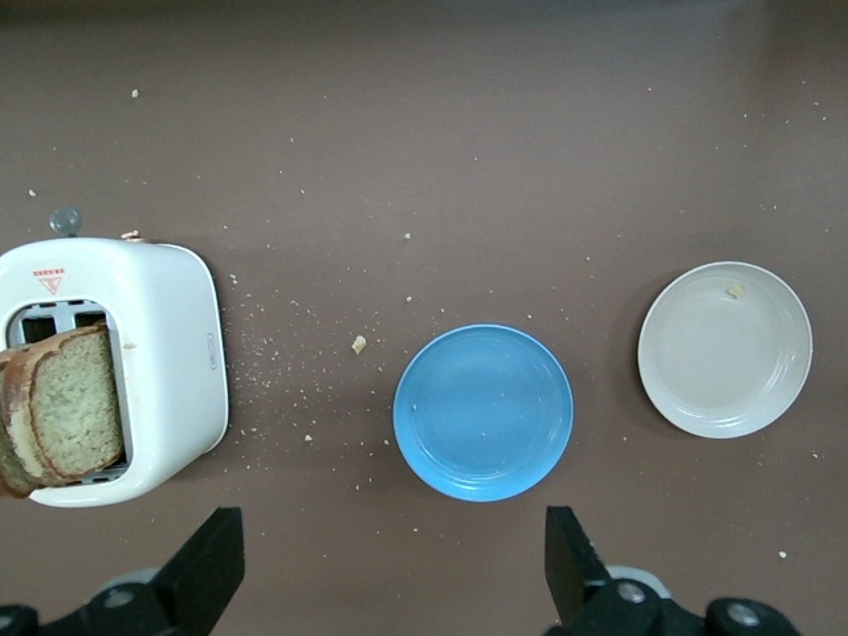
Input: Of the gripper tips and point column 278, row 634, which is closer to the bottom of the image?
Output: Point column 278, row 634 is nearer the bottom of the image than the gripper tips.
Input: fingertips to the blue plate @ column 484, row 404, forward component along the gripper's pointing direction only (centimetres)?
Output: About 40.9 cm along the axis.
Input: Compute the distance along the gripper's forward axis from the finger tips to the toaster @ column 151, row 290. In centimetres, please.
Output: 26.8 cm ahead.
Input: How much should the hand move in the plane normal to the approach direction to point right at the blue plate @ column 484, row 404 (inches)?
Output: The in-plane displacement from the gripper axis to the blue plate @ column 484, row 404 amounts to 2.8 in to the right and 2.5 in down.
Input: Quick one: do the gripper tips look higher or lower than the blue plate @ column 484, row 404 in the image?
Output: In the image, the gripper tips appear lower than the blue plate @ column 484, row 404.
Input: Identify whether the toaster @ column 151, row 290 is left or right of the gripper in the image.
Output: My answer: left.
